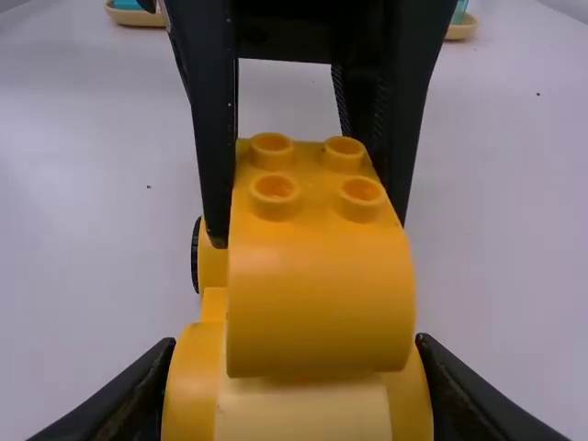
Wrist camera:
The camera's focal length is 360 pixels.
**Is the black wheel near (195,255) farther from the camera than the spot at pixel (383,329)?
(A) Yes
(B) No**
A

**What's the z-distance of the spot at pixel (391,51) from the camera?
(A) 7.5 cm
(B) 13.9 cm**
A

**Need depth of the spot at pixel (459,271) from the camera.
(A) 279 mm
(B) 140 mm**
B

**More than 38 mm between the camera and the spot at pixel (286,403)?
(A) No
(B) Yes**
B

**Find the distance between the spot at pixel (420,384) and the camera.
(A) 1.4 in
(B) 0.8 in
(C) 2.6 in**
C

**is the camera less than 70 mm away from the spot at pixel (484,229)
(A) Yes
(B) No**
B

